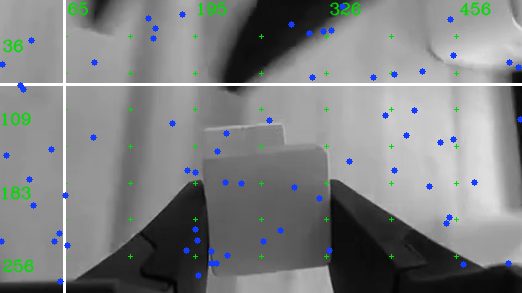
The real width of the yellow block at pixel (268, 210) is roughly 28 mm.
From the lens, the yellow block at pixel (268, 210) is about 92 mm away.
